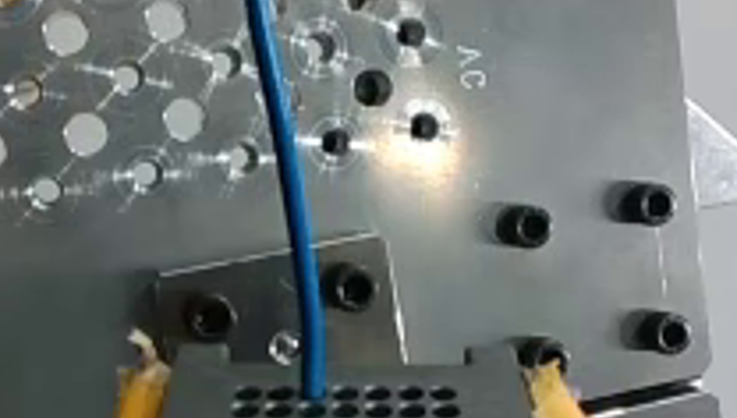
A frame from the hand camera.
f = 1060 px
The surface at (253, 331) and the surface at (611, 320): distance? roughly 83mm
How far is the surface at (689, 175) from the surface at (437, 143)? roughly 60mm
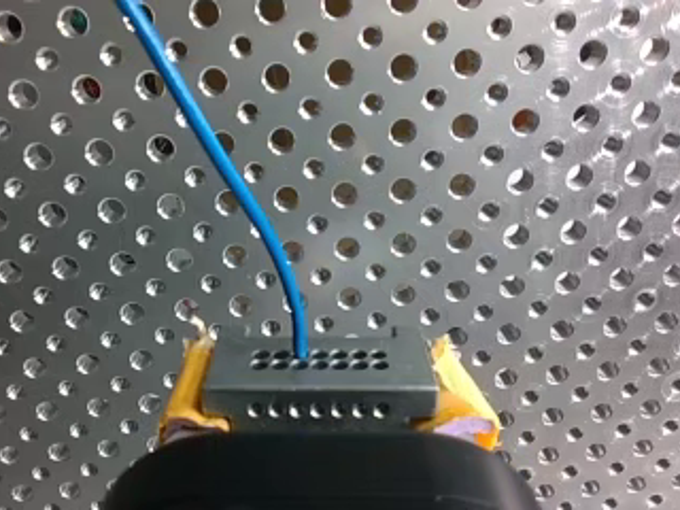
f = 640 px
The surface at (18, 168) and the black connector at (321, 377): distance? roughly 152mm
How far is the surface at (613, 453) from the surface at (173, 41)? roughly 238mm
